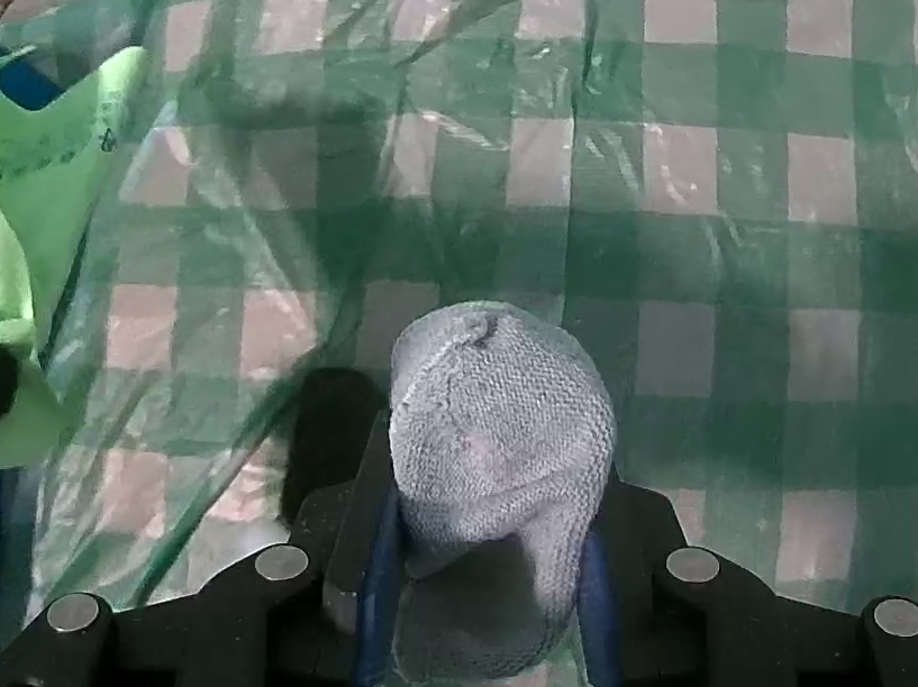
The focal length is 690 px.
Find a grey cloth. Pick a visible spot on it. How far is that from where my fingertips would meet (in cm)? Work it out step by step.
Where the fingertips would meet: at (494, 453), depth: about 12.9 cm
Grey cloth: at (500, 404), depth: about 9.1 cm
Forward = object depth - fingertip depth = 9.1 - 12.9 = -3.8 cm
Right of the fingertips: about 0.0 cm
Down from the fingertips: about -1.8 cm
Straight-line distance = sqrt(forward^2 + right^2 + down^2) = sqrt((-3.8)^2 + 0.0^2 + (-1.8)^2) = 4.2 cm
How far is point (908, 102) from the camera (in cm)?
24.3
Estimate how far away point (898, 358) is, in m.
0.23
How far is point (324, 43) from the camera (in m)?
0.28
